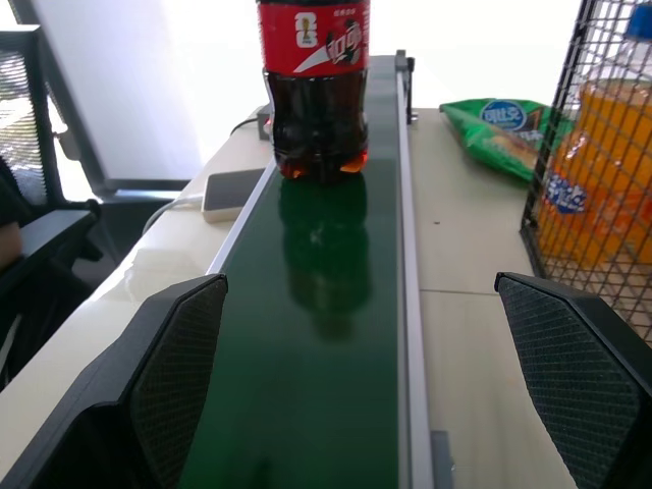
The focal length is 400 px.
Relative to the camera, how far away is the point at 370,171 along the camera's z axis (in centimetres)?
26.6

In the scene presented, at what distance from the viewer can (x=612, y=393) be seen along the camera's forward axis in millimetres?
62

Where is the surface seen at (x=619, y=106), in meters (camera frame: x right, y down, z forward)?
(0.162, -0.077, 0.217)

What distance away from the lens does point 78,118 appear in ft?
3.05

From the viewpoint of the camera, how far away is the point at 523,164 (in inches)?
15.18

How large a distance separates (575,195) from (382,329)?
18.6cm

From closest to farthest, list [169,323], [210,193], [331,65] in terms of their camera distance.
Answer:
[169,323], [331,65], [210,193]

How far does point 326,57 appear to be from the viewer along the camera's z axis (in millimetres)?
211

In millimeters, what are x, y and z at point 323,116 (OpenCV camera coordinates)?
(0, -75, 231)

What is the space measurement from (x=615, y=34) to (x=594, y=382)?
0.23 m

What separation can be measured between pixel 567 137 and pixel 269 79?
0.20 m

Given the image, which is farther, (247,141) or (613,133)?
(247,141)

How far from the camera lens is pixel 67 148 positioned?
0.95 m

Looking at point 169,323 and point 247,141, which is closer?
point 169,323

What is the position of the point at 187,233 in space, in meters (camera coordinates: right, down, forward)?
(-0.119, -0.011, 0.354)

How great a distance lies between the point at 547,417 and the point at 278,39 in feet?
0.67

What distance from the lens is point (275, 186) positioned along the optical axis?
0.832ft

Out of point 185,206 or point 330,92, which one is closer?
point 330,92

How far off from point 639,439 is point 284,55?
0.21 m

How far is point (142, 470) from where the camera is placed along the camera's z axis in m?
0.06

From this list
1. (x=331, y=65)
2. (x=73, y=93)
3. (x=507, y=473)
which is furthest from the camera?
(x=73, y=93)

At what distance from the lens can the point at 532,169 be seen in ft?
1.26

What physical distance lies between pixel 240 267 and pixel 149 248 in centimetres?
18.7
